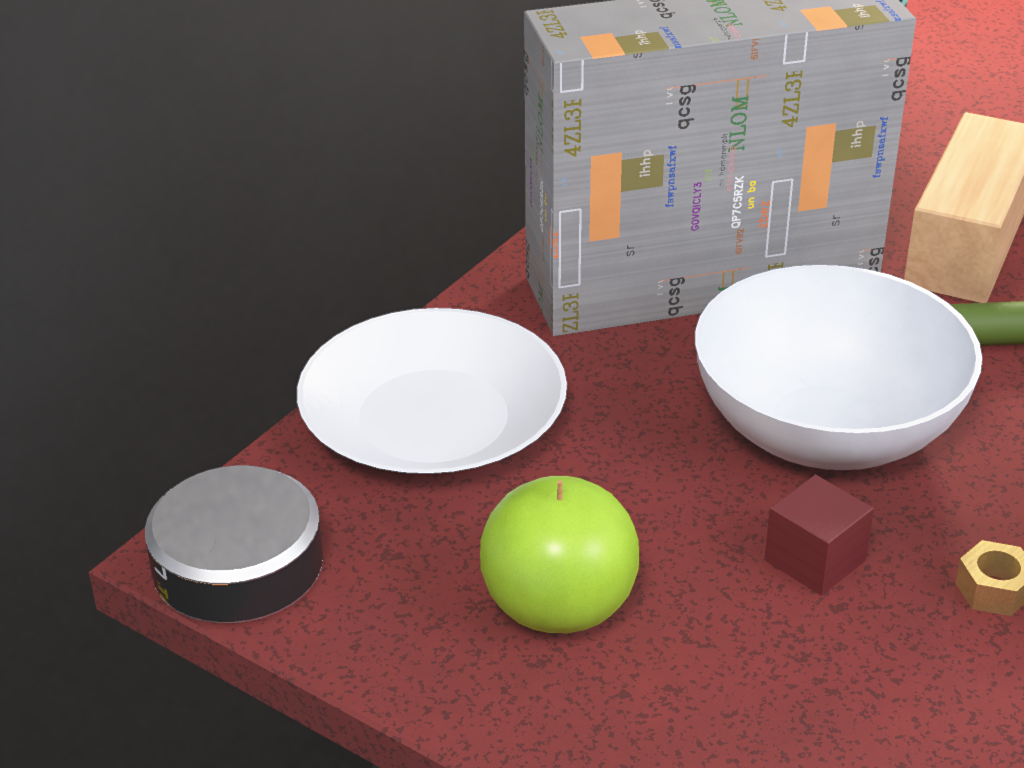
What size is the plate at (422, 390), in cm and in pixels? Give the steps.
Actual size ≈ 14.6 cm
Opposite edges: (297, 390), (565, 390)
Size in the image = 565 - 297 = 268 px
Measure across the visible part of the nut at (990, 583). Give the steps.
Actual size ≈ 3.5 cm
Opposite edges: (986, 611), (998, 543)
Size in the image = √((998 - 986)² + (611 - 543)²) = 69 px
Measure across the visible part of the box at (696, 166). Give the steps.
Actual size ≈ 21.5 cm
Opposite edges: (525, 168), (895, 165)
Size in the image = √((895 - 525)² + (168 - 165)²) = 370 px
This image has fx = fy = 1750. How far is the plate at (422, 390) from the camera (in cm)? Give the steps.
Distance from the camera = focal length · actual size / size in the image = 1750 · 14.6 / 268 = 95.3 cm
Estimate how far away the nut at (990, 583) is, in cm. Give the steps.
Distance from the camera = focal length · actual size / size in the image = 1750 · 3.5 / 69 = 88.8 cm
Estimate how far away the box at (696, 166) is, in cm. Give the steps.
Distance from the camera = focal length · actual size / size in the image = 1750 · 21.5 / 370 = 101.7 cm
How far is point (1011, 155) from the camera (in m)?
1.084
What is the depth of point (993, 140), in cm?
109.9
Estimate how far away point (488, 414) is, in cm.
97.0
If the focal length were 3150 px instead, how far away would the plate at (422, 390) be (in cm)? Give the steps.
Distance from the camera = focal length · actual size / size in the image = 3150 · 14.6 / 268 = 171.6 cm
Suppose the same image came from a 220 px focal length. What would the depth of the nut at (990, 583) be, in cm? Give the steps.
Distance from the camera = focal length · actual size / size in the image = 220 · 3.5 / 69 = 11.2 cm
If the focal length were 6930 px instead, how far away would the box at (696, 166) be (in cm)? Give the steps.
Distance from the camera = focal length · actual size / size in the image = 6930 · 21.5 / 370 = 402.7 cm
